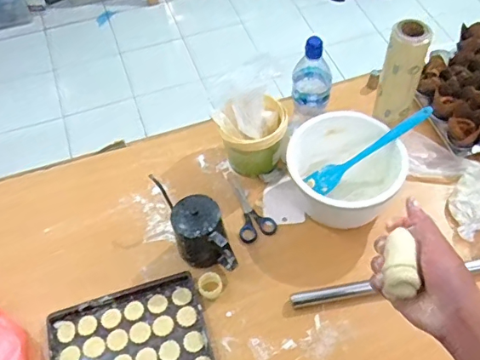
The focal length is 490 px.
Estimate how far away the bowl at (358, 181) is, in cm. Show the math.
Endpoints: (286, 165), (409, 165)
Physical span ~ 22.4 cm
Apparent span = 409 - 286 = 123 px
Depth = focal length * physical span / apparent span = 490 * 22.4 / 123 = 89.2 cm
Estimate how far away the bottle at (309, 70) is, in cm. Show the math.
Endpoints: (313, 35), (310, 116)
Physical span ~ 15.3 cm
Apparent span = sqrt((313 - 310)**2 + (116 - 35)**2) = 81 px
Depth = focal length * physical span / apparent span = 490 * 15.3 / 81 = 92.6 cm
